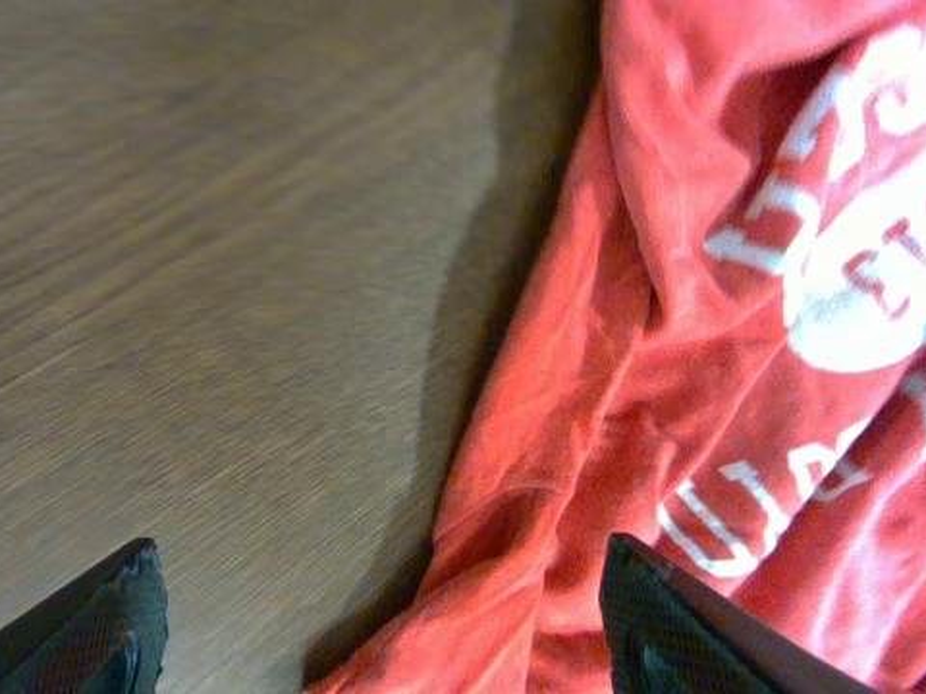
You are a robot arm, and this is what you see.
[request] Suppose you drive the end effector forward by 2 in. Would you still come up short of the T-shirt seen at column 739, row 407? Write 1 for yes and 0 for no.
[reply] 1
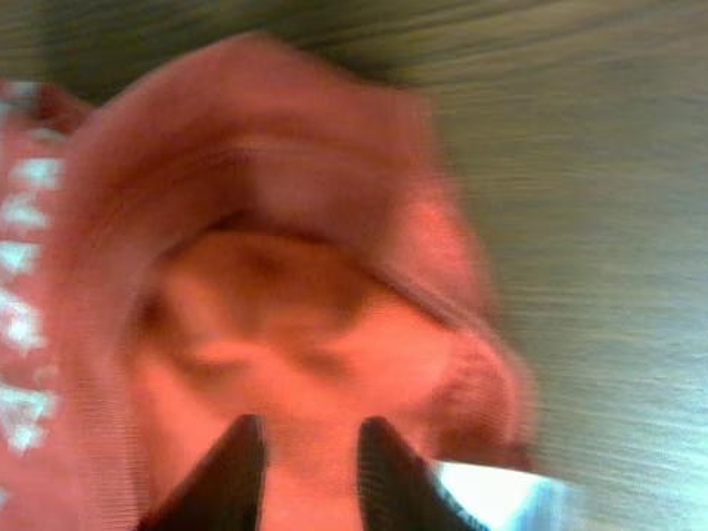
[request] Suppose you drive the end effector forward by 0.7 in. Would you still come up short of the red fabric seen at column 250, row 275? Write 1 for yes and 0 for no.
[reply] 1
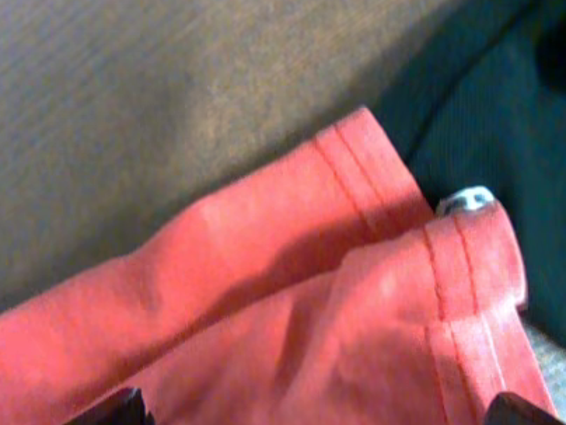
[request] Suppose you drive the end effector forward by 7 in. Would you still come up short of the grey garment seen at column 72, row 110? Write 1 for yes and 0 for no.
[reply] 0
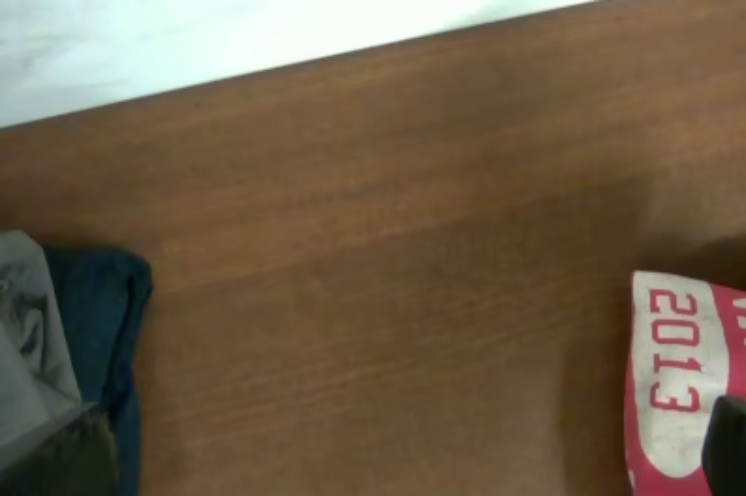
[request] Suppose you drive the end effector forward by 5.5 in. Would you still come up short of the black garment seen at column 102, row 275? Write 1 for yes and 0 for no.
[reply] 1
